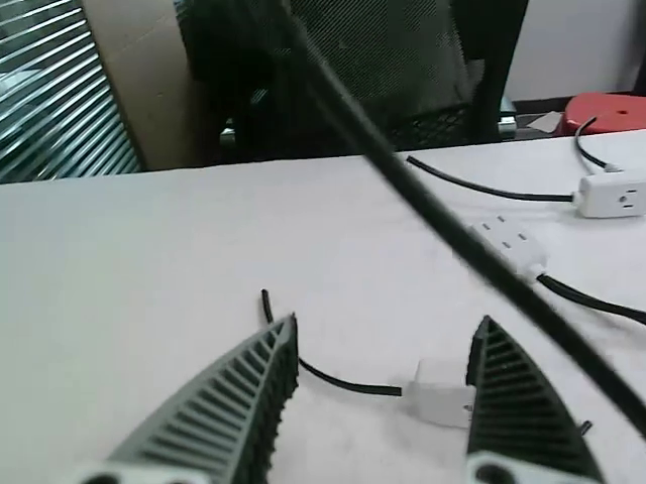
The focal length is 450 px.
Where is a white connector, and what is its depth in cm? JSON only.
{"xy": [607, 196], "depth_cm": 33.0}
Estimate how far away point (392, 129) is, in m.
0.707
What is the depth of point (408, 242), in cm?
34.3
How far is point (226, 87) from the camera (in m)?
0.755
